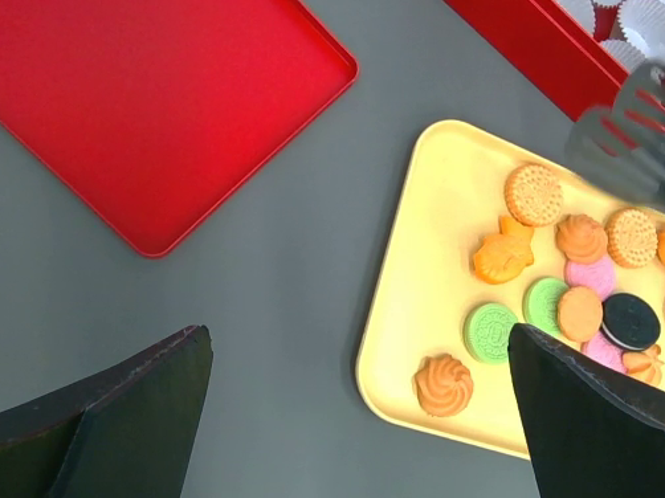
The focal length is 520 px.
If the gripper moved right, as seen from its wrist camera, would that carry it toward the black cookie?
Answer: Yes.
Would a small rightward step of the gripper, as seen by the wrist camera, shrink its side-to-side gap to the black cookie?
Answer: Yes.
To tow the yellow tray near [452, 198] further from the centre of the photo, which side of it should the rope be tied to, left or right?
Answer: Right.
